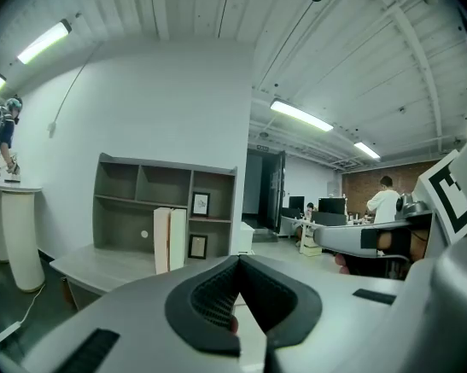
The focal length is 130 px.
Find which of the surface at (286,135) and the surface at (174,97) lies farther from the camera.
The surface at (286,135).

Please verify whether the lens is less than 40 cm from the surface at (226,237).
No.

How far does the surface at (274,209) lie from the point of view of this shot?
Approximately 357.2 cm.

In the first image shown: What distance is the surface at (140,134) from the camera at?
Approximately 75.2 cm.

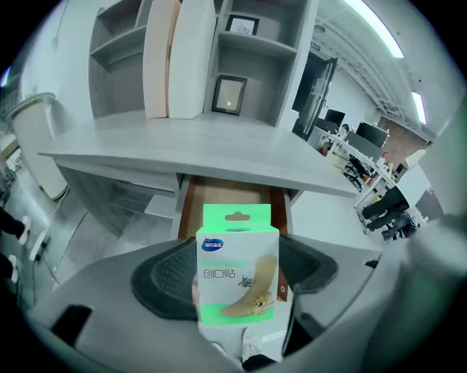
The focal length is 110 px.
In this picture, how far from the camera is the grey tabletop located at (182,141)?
Approximately 13.0 cm.

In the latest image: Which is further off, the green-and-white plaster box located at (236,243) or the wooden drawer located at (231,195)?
The wooden drawer.

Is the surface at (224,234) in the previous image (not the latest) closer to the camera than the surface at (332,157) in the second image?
Yes.

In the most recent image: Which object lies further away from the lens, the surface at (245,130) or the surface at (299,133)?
The surface at (299,133).

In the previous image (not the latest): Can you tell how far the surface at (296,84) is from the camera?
Approximately 157.1 cm.

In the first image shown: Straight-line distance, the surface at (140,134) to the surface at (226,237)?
Approximately 93.4 cm.

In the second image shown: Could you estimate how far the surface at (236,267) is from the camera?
Approximately 7.7 cm.

